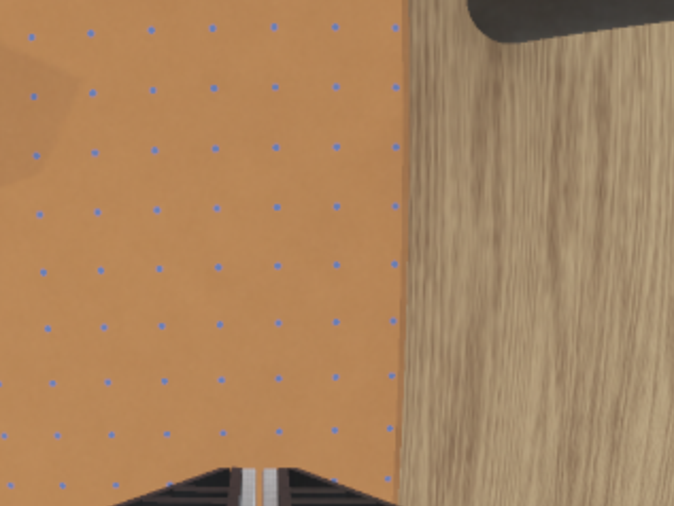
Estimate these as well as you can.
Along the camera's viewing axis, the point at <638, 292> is 0.956 metres out.
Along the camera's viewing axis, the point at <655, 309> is 0.962 metres out.
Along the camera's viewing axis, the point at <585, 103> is 0.910 metres out.
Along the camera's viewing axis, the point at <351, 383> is 0.208 metres out.
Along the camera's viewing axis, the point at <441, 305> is 0.931 metres out.
